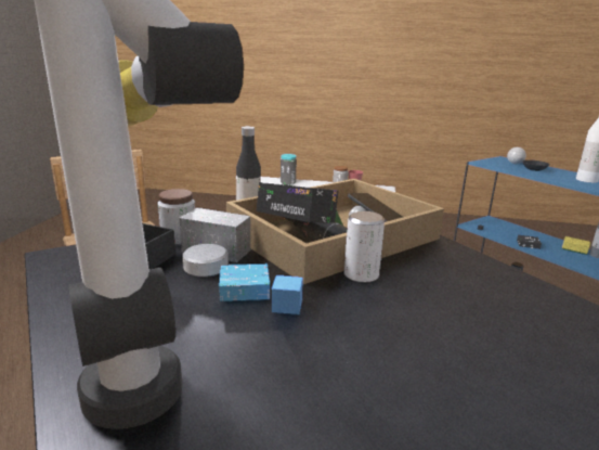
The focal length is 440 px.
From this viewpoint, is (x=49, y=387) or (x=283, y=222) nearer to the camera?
(x=49, y=387)

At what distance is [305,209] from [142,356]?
1.506ft

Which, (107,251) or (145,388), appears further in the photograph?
(145,388)

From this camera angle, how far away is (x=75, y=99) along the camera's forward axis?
43.4 centimetres

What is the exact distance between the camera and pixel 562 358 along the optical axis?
25.04 inches

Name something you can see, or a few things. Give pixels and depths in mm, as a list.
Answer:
- bottle [248, 166]: 1048 mm
- can [205, 260]: 820 mm
- box [217, 231]: 885 mm
- cube [287, 295]: 711 mm

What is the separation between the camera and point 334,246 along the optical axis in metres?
0.837

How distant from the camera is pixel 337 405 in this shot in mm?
538

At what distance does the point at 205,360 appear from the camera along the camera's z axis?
1.997ft

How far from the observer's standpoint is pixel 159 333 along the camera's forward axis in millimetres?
487

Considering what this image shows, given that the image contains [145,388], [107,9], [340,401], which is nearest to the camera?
[107,9]

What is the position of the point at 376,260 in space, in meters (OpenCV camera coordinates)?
(0.142, 0.066, 0.817)

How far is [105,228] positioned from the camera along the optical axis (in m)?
0.456

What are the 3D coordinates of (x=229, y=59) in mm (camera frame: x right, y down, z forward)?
(-77, -182, 489)

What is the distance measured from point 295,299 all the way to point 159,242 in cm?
32.0

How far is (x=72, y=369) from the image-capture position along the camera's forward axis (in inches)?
23.01

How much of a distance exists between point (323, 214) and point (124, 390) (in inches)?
19.80

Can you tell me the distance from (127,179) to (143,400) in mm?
244
